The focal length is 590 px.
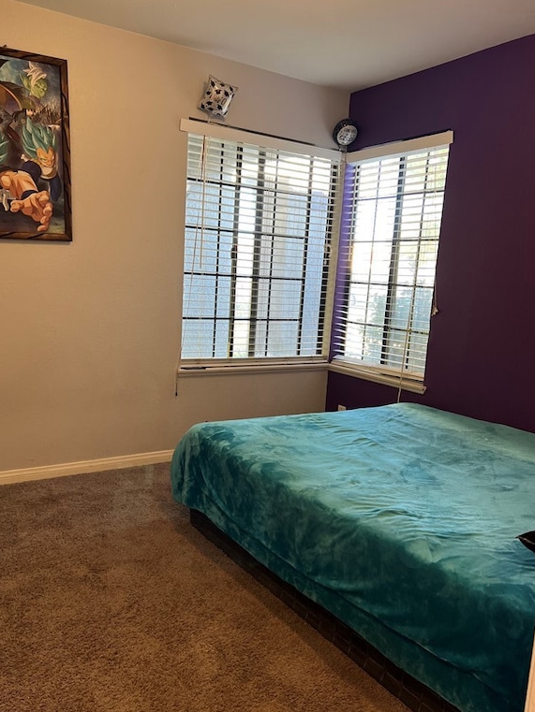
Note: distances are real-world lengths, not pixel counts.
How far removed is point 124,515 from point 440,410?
192 centimetres

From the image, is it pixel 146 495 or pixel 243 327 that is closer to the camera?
pixel 146 495

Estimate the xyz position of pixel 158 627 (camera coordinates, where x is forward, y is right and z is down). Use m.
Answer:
(2.10, -0.39, 0.97)

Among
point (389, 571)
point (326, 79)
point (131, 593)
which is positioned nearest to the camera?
point (389, 571)

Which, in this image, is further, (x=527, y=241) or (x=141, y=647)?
(x=527, y=241)

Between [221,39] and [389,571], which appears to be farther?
[221,39]

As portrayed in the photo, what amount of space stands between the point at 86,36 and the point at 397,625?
10.5ft

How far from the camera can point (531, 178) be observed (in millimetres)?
3122

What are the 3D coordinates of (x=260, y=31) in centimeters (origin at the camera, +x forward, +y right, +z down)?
(320, -4, -174)

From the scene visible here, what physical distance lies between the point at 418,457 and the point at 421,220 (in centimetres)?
177

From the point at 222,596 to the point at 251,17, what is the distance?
9.06 ft

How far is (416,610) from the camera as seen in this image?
1.68 m

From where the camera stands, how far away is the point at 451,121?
3530mm

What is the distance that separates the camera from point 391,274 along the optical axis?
4.00m

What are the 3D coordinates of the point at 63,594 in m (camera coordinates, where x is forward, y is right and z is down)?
(2.26, -0.79, 0.92)

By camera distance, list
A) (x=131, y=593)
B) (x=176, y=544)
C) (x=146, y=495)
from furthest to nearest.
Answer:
(x=146, y=495), (x=176, y=544), (x=131, y=593)

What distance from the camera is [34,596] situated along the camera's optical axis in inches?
87.8

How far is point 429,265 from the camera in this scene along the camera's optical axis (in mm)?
3704

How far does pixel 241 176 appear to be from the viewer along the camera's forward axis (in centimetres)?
389

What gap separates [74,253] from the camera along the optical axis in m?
3.33

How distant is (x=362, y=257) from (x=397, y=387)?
3.20ft

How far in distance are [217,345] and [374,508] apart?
218cm

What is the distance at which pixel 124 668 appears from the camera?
1878 mm
